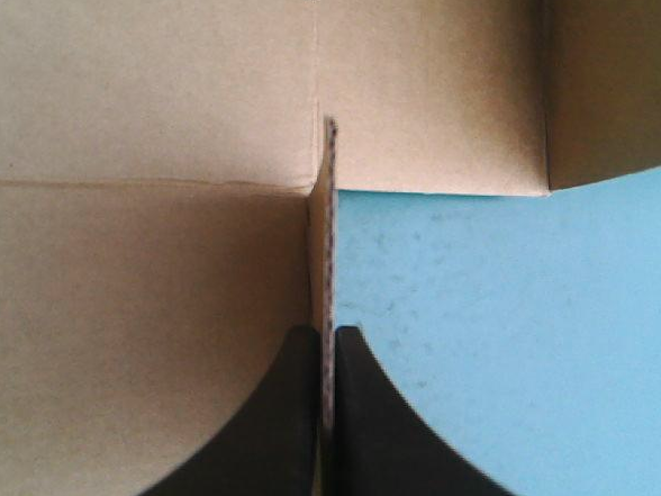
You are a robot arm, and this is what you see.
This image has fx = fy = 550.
Operator: Which one is less deep in the scene, point 195,118 or point 563,236?
A. point 563,236
B. point 195,118
Robot: B.
Operator: Depth to point 296,287, please.
A. 12 centimetres
B. 7 centimetres
C. 18 centimetres
D. 5 centimetres
Robot: C.
Operator: What's the z-distance of point 481,210 from the camera?
A. 12 centimetres
B. 22 centimetres
Robot: B.
